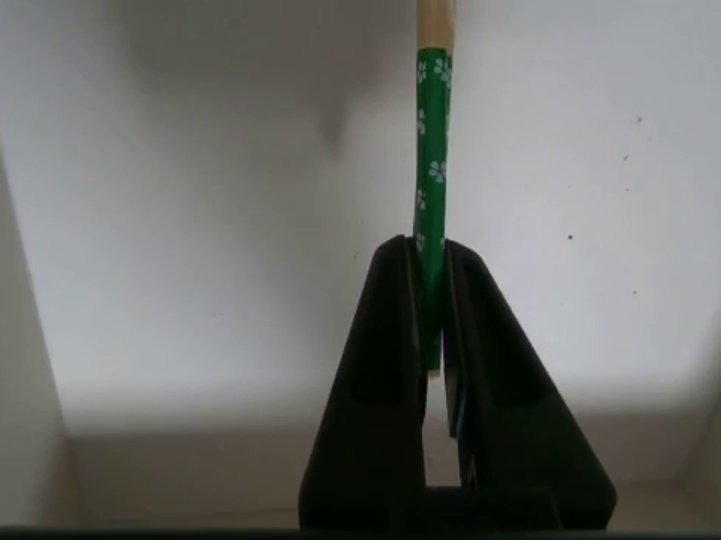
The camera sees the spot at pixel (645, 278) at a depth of twenty-one centimetres.
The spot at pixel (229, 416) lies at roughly twenty-two centimetres from the camera.
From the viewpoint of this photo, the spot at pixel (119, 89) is fifteen centimetres away.
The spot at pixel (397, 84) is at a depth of sixteen centimetres.
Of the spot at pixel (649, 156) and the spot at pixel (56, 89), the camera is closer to the spot at pixel (56, 89).
